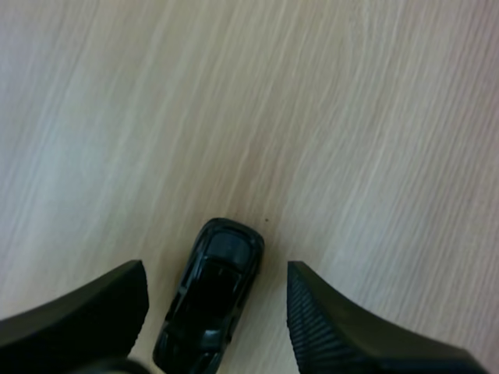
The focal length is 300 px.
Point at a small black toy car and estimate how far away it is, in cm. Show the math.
Position in the image: (221, 270)
Opposite edges: (177, 288), (240, 313)
Size in pixels = √((240 - 177)² + (313 - 288)²) = 68 px
Actual size ≈ 2.6 cm
Distance = focal length · actual size / size in pixels = 300 · 2.6 / 68 = 11.5 cm
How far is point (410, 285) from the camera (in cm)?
13.8
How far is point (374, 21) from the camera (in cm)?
13.3
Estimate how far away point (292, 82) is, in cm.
13.2
